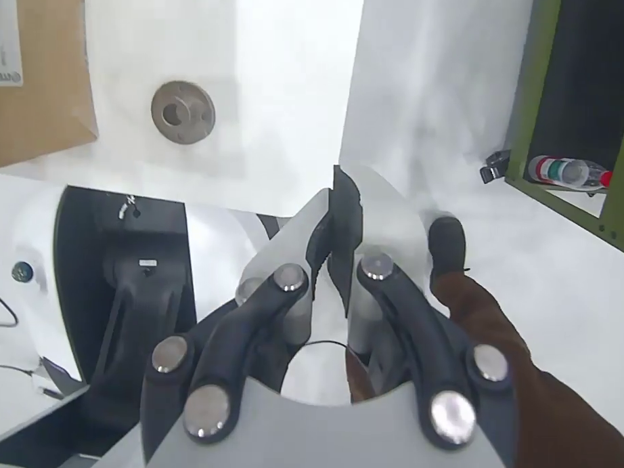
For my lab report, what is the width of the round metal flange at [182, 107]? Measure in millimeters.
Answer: 53 millimeters
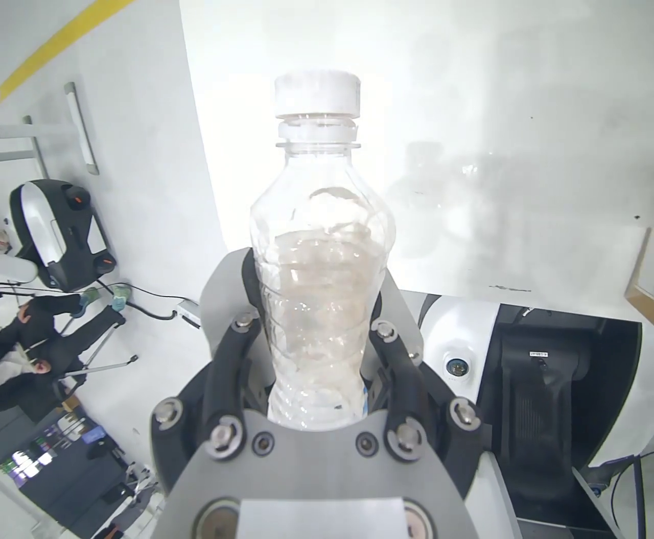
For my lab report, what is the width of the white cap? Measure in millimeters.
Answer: 13 millimeters
